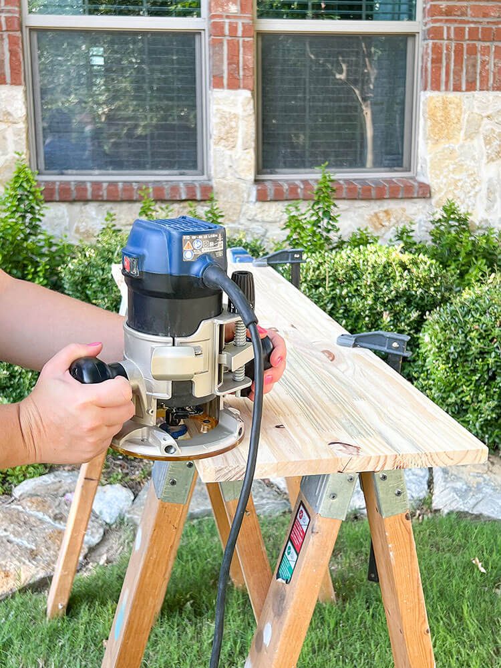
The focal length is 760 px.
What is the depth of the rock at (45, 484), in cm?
311.3
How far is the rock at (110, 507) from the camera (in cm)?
303.9
